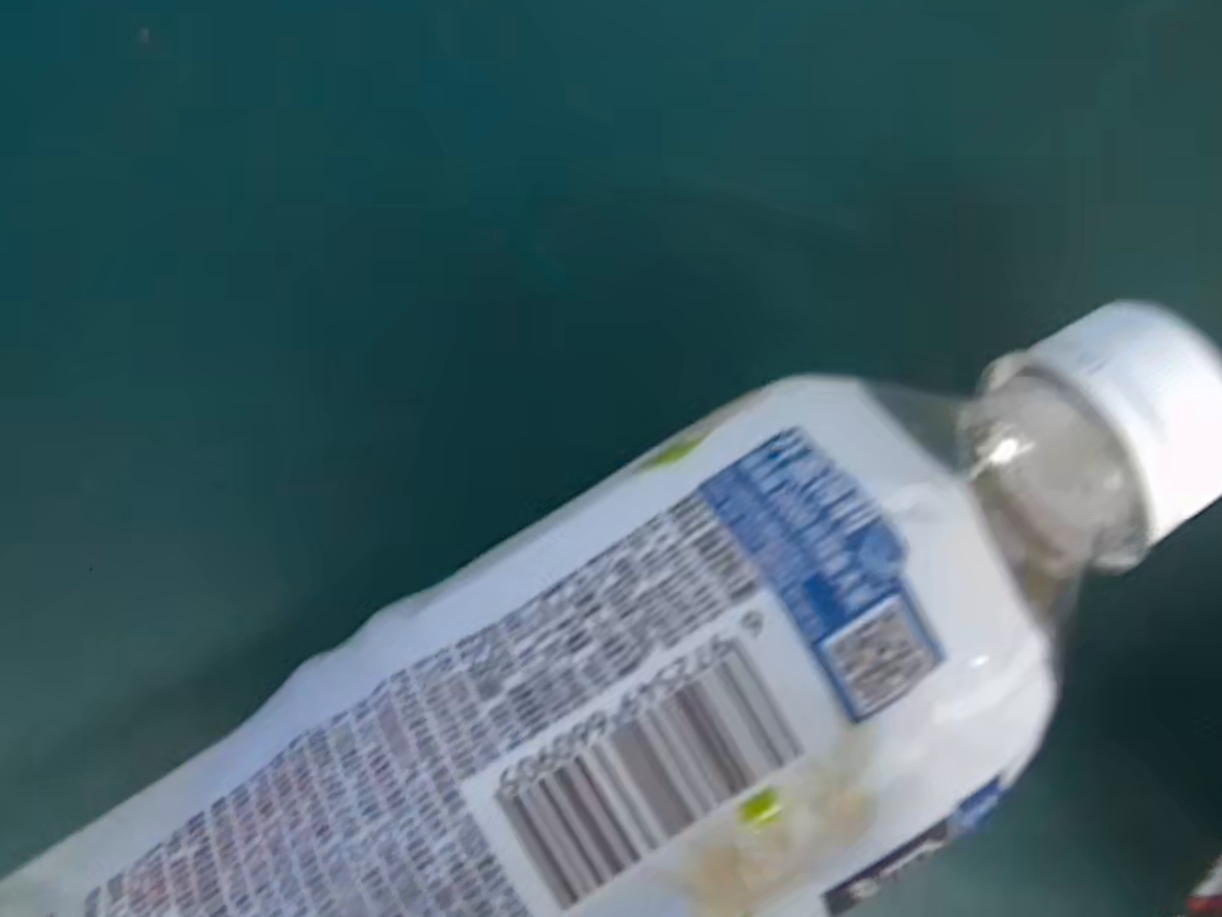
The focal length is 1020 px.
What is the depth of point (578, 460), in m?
0.171
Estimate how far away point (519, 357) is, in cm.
17.0
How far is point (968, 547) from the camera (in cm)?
12.7
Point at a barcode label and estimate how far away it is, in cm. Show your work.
Pixel: (590, 813)
Endpoints: (527, 852), (769, 694)
Apparent span = sqrt((769 - 527)^2 + (852 - 694)^2) = 289 px
Actual span: about 3.3 cm
Distance from the camera = focal length * actual span / apparent span = 1020 * 3.3 / 289 = 11.6 cm
